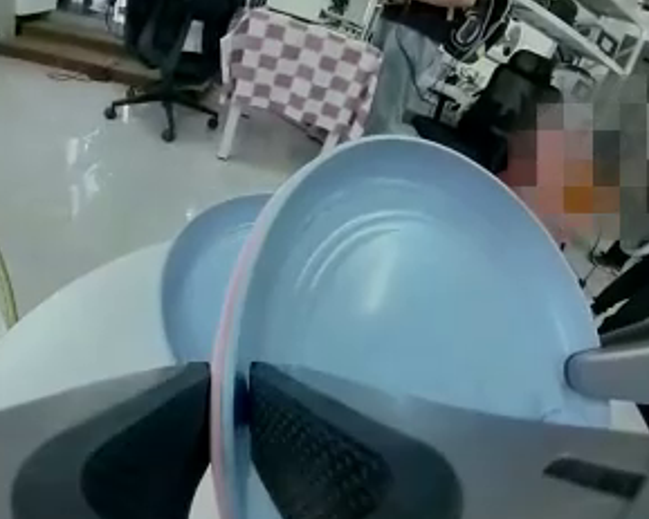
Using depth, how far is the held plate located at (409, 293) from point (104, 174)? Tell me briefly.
About 143.5 cm, straight-line.
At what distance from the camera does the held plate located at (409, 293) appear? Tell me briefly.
16.6 cm from the camera.
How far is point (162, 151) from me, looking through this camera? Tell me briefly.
Somewhere near 144.8 cm.
